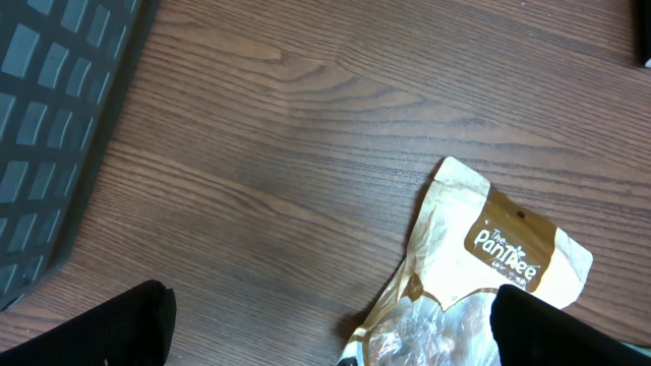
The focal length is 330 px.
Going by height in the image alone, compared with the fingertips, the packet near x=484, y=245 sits higher.
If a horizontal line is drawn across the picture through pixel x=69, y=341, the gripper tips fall above it.
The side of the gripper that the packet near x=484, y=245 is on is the right.
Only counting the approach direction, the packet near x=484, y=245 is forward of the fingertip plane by 140mm.
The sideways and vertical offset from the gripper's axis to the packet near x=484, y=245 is 124mm right and 85mm down.
